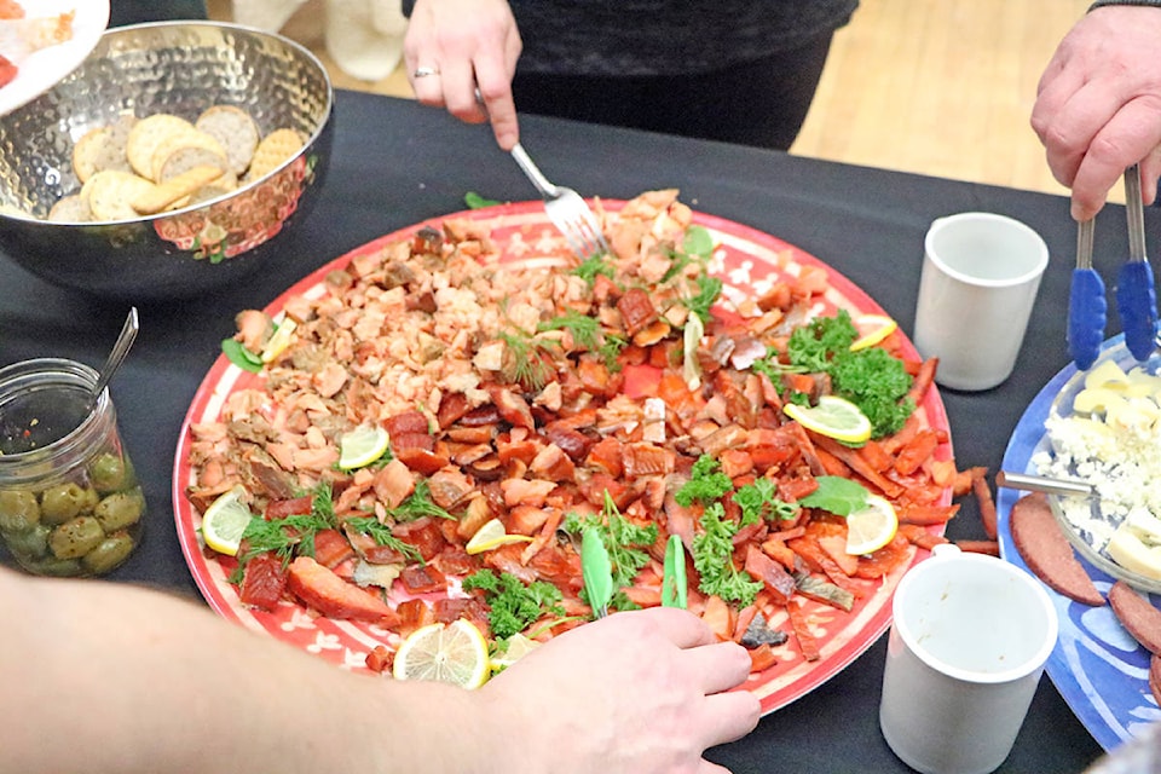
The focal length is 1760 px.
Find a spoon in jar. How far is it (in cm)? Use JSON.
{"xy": [116, 354], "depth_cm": 98.6}
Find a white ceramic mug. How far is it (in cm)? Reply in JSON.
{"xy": [977, 296], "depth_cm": 101.6}
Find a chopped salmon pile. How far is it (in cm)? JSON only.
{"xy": [556, 438], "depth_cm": 104.7}
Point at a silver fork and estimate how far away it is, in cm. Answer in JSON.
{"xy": [565, 209], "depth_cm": 116.1}
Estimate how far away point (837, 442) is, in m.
1.022
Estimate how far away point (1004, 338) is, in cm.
103.4
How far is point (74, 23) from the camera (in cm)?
104.4
